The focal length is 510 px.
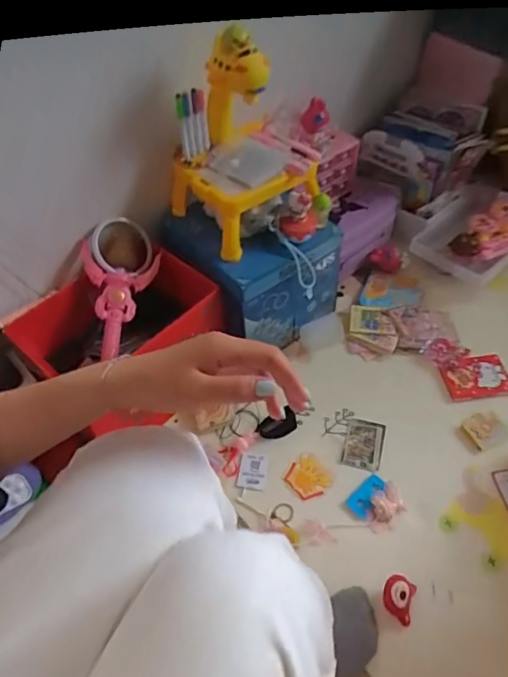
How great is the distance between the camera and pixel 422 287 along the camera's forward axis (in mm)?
1123

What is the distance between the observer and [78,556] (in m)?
0.375

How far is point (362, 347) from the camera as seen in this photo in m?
1.010

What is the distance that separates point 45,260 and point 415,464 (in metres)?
0.701

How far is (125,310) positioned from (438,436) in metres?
0.567

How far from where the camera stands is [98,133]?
843 millimetres

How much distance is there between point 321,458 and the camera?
860 millimetres

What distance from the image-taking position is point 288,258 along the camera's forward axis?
34.22 inches

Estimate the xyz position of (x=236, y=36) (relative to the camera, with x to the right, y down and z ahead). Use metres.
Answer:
(-0.026, -0.442, 0.752)

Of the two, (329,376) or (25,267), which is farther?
(329,376)

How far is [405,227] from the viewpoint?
1.214 metres

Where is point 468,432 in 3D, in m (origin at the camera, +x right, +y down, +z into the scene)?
(0.362, 0.159, 0.868)

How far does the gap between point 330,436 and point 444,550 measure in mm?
248

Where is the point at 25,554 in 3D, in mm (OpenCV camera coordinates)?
(-168, 159, 377)

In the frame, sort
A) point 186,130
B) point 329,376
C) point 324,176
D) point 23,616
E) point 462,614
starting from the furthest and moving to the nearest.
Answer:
point 324,176, point 329,376, point 186,130, point 462,614, point 23,616

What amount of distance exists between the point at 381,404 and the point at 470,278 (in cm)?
35.6

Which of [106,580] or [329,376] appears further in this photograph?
[329,376]

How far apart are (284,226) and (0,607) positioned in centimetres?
68.7

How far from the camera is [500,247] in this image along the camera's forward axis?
1.043 metres

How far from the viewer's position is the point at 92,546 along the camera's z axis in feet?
1.238

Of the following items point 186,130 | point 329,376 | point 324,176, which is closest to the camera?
point 186,130

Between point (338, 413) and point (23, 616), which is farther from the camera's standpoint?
point (338, 413)

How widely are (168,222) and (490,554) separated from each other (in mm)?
728
